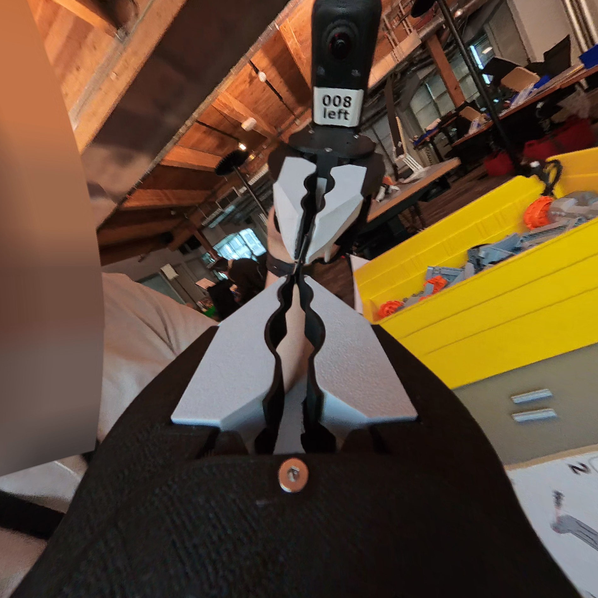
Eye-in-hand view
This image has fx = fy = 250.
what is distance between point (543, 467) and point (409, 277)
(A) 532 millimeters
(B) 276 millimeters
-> B
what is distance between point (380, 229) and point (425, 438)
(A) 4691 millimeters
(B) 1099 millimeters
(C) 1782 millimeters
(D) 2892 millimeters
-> C
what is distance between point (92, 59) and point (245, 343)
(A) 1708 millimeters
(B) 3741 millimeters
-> B
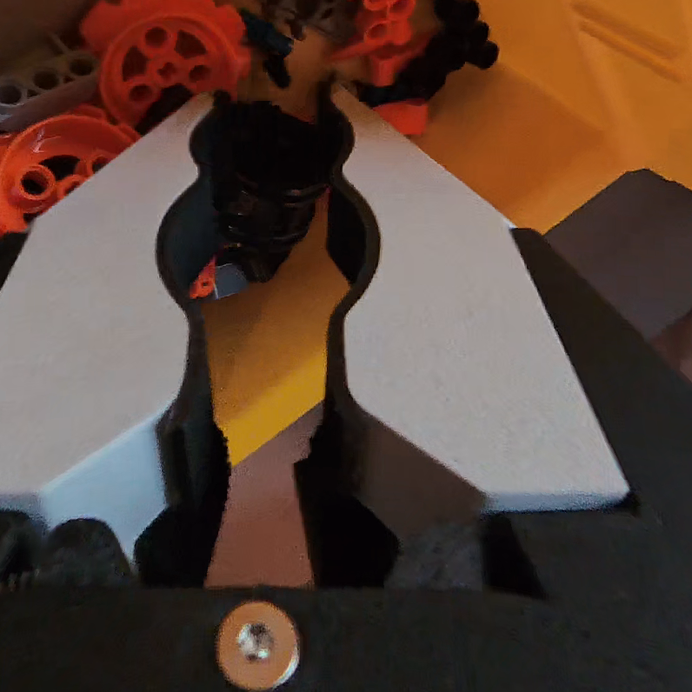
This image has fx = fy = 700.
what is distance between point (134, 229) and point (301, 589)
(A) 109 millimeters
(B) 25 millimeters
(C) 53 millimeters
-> C
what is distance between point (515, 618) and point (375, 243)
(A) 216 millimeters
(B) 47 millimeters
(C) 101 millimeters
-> B
